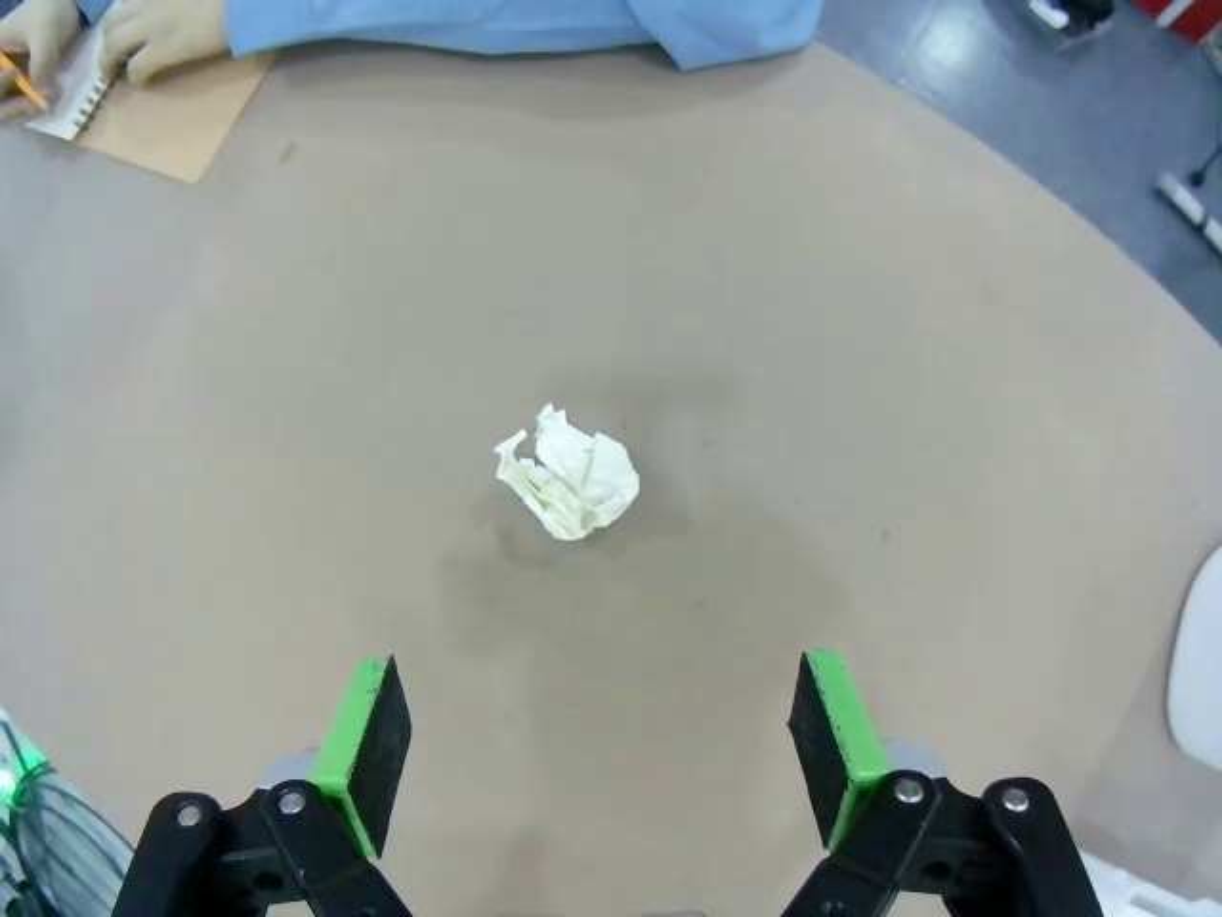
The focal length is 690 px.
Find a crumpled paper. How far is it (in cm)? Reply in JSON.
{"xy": [568, 480], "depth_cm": 28.2}
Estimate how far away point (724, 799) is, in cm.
29.7
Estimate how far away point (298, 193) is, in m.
0.314
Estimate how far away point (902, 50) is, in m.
1.200
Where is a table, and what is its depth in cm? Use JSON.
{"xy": [860, 383], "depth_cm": 29.8}
